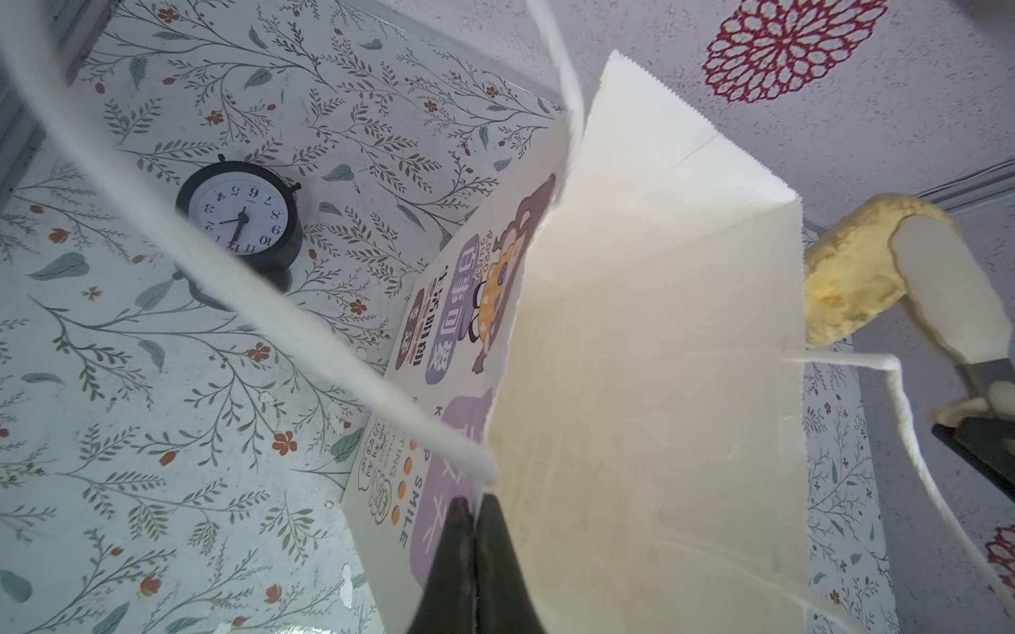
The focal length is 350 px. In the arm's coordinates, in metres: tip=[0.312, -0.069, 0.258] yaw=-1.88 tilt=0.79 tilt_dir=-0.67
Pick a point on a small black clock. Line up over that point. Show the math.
Small black clock: at (239, 220)
Where the gripper would land: (451, 500)
Error right in the picture: about -0.128 m
Error up in the picture: about 0.172 m
Picture right, in the arm's axes = (cos(yaw), sin(yaw)) = (cos(-1.88), sin(-1.88)) = (-0.304, -0.953)
Picture up, in the arm's axes = (-sin(yaw), cos(yaw)) = (0.953, -0.304)
Move = error right * picture right + error up * picture up = -0.128 * (-0.304, -0.953) + 0.172 * (0.953, -0.304) = (0.203, 0.070) m
Target = tip + move = (0.312, -0.069) + (0.203, 0.070) = (0.515, 0.001) m
Length of the move = sqrt(0.203^2 + 0.070^2) = 0.215 m
Lined up before moving (within 0.02 m)? 0.215 >= 0.02, so no
